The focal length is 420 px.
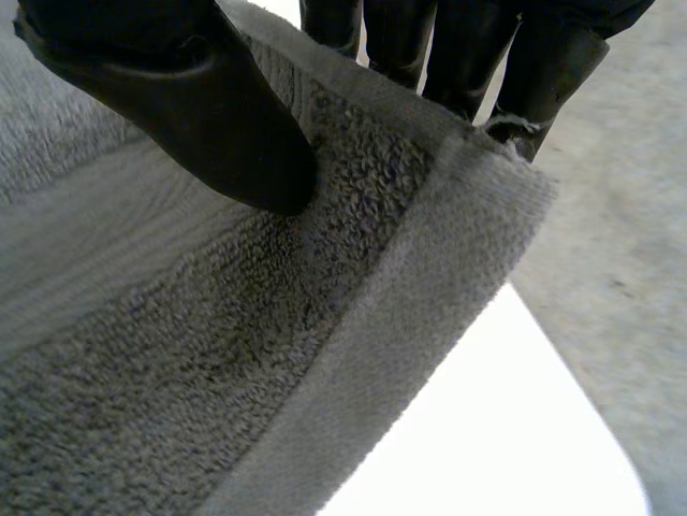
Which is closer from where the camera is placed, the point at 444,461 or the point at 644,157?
the point at 444,461

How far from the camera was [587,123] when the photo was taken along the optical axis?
0.494 meters

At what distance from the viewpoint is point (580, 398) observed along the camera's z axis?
0.522 metres

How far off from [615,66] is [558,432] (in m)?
0.409

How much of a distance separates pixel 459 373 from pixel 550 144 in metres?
0.320

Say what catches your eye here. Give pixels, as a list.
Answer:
- towel (216, 376)

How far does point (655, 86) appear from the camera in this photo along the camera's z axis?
1.488ft

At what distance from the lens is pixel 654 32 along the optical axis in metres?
0.445

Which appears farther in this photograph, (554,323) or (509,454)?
(554,323)

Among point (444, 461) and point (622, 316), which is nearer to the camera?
point (444, 461)

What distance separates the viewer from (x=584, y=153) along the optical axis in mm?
501

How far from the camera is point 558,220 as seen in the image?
20.93 inches

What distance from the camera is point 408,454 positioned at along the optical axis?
30.4 centimetres

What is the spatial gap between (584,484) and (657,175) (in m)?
0.346

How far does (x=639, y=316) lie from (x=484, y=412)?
0.271 m

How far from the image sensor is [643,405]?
1.701 feet

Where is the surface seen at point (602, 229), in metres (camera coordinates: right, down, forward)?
(0.317, -0.030, 0.507)

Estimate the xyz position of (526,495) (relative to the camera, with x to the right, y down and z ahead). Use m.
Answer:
(0.165, 0.213, 0.371)
